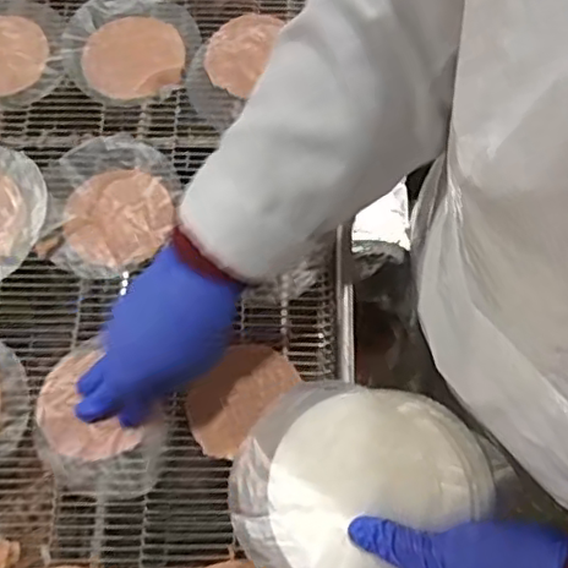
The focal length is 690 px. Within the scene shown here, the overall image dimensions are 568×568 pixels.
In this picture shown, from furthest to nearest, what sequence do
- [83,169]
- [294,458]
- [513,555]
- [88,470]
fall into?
[83,169] > [88,470] > [294,458] > [513,555]

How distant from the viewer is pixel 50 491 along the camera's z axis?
537 mm

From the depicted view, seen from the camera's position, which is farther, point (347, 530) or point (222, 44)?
point (222, 44)

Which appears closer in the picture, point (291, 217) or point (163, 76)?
point (291, 217)

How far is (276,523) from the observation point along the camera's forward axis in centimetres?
44.0

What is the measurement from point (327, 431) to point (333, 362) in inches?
4.26

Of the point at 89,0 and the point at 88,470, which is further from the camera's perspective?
the point at 89,0

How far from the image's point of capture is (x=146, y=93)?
2.017 ft

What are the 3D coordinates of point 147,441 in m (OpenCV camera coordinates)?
(-0.099, 0.115, 0.540)

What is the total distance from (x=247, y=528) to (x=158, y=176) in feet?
0.96

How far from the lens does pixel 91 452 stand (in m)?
0.54

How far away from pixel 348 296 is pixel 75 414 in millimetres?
218

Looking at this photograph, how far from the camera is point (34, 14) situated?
0.64 meters

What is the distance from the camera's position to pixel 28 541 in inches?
20.70

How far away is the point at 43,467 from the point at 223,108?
320 millimetres

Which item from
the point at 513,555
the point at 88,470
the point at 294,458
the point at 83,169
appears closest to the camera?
the point at 513,555

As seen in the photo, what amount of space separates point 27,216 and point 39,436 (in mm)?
174

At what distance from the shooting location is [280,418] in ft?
1.47

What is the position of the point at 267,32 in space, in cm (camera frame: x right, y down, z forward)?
(-1.5, -23.1, 62.1)

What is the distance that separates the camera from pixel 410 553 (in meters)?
0.42

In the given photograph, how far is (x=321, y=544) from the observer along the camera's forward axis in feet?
1.43

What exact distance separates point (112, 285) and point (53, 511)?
0.17m

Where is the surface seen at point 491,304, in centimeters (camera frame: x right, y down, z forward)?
(8.2, 0.8, 26.9)
